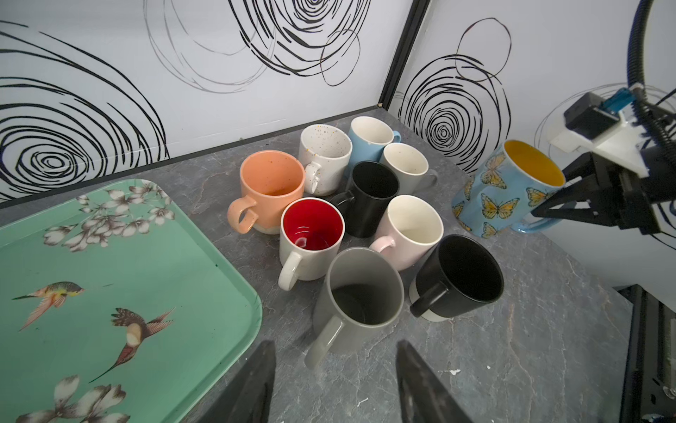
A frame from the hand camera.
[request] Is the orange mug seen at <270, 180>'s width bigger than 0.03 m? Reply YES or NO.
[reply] YES
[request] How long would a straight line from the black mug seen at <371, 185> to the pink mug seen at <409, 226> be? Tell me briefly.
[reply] About 0.093 m, straight-line.
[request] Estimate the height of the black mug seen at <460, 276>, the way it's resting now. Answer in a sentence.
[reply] Its top is 0.101 m up.
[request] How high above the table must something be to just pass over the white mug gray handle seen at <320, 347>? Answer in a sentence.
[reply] It reaches 0.105 m.
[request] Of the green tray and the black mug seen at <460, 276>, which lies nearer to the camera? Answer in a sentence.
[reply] I'd say the green tray.
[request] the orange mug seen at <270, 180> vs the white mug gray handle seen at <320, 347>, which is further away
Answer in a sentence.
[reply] The orange mug is farther.
